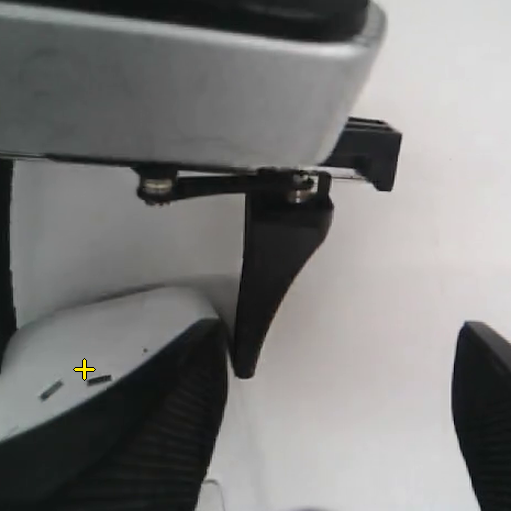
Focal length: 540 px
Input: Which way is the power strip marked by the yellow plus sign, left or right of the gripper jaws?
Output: left
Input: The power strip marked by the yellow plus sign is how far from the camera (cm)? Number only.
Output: 17.2
